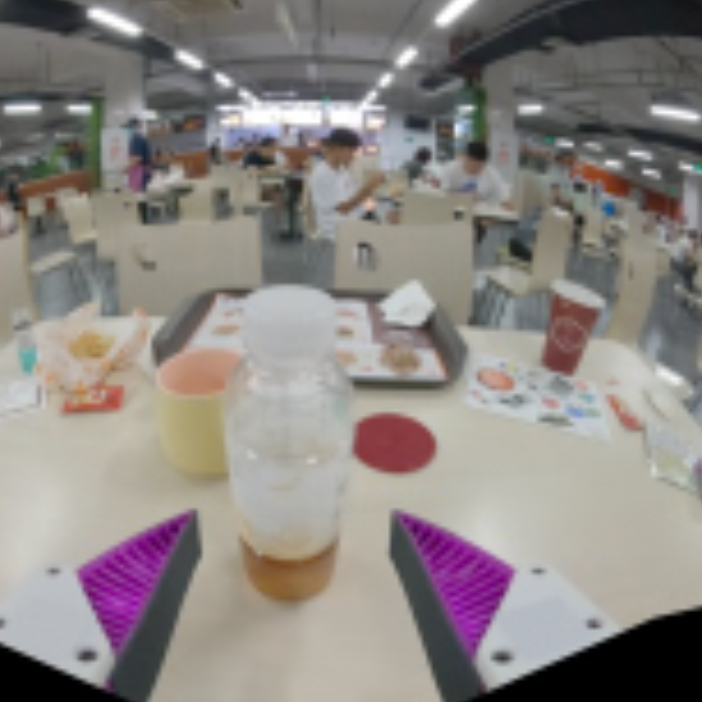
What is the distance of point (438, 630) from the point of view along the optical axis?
0.08m

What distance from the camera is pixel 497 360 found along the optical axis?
580 mm

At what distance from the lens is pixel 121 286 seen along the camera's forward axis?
83.7 centimetres

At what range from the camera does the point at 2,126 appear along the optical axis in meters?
4.58

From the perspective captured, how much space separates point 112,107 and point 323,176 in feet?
18.40

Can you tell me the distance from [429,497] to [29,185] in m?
7.86

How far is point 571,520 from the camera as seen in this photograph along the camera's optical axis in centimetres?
31.1

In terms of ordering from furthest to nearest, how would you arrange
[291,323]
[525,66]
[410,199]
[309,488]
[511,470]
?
[525,66], [410,199], [511,470], [309,488], [291,323]

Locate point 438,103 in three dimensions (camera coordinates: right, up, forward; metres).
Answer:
(1.916, 4.981, 6.828)

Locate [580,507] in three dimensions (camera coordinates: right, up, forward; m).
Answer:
(0.233, -0.148, 0.326)

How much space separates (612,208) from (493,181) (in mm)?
4242

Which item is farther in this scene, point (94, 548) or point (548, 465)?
point (548, 465)

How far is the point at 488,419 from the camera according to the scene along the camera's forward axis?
44.7 cm

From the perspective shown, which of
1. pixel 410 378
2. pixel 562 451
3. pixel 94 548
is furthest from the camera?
pixel 410 378

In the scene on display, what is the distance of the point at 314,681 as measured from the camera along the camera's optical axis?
7.21 inches

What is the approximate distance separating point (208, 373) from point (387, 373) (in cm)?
22.9

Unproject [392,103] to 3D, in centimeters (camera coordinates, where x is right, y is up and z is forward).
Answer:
(98.2, 495.3, 690.0)

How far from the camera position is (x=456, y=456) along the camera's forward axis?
0.39 m

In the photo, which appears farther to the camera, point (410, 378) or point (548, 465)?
point (410, 378)

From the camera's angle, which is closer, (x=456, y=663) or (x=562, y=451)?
(x=456, y=663)

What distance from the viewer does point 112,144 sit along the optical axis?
212.15 inches

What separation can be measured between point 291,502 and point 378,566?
13.5 centimetres

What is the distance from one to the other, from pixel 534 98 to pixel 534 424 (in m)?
8.07
